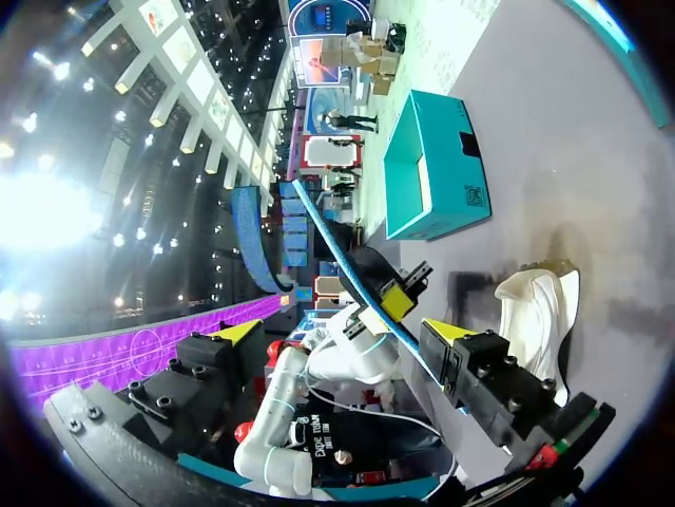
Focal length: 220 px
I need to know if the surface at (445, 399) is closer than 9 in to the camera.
No.

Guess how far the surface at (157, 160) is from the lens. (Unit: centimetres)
404.3

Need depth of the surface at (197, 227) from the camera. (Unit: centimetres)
607.6

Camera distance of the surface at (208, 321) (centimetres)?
644.1

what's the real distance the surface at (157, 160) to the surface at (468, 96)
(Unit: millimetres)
6544

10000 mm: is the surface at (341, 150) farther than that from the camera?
No.

